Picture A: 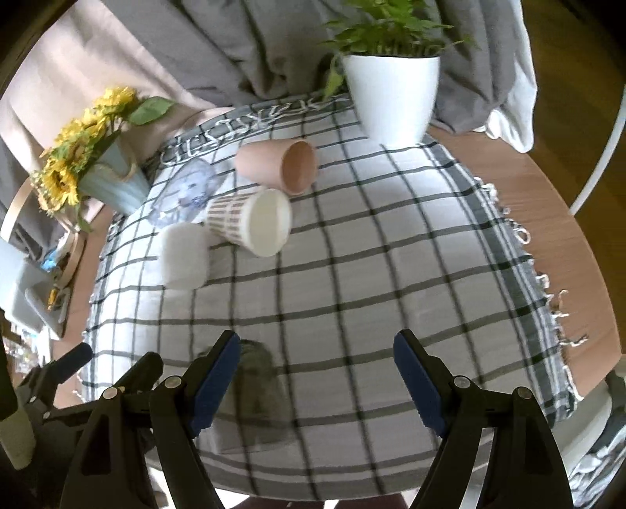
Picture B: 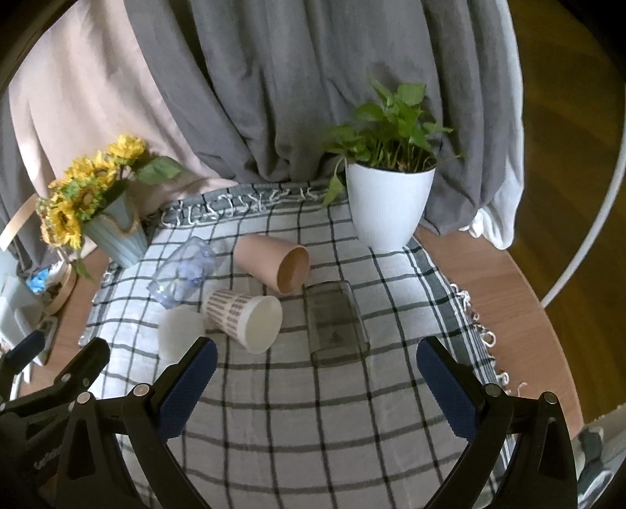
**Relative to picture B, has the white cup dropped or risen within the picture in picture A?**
Risen.

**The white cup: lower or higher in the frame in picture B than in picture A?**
Lower.

